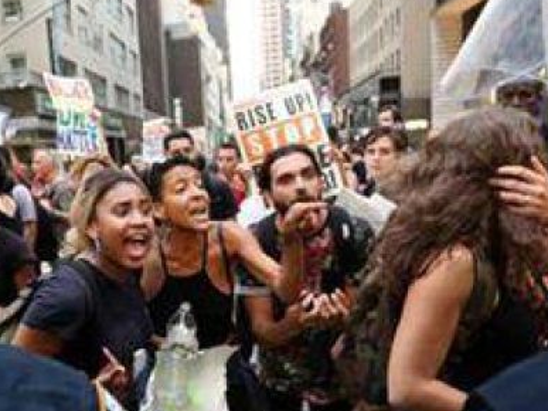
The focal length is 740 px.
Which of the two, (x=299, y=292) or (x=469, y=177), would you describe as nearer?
(x=469, y=177)

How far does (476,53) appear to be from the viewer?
197 cm

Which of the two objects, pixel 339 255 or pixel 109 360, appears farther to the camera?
pixel 339 255

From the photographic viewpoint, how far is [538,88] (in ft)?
14.5

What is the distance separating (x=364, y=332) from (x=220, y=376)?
67cm

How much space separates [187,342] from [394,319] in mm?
759

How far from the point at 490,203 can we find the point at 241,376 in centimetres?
118

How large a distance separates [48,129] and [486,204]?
30447 millimetres

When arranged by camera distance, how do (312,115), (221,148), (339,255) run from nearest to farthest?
1. (339,255)
2. (312,115)
3. (221,148)

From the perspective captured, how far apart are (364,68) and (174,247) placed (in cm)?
8176

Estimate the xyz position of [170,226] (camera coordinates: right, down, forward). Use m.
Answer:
(-0.50, 0.10, 3.57)

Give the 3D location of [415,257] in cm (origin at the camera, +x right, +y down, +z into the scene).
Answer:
(45, 17, 261)

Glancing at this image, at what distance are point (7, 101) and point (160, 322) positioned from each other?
28182 mm

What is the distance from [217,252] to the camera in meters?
3.52

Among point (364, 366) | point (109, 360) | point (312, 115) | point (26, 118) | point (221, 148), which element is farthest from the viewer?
point (26, 118)

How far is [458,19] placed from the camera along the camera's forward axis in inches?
1513

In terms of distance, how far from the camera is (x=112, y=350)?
269 cm

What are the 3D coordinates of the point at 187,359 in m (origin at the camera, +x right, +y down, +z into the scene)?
(-0.32, 0.57, 2.72)

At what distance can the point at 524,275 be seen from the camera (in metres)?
2.80

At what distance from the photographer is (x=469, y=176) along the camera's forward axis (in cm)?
275

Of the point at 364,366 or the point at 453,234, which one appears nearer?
the point at 453,234

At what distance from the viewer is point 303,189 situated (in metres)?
3.80

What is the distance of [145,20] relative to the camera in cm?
7389
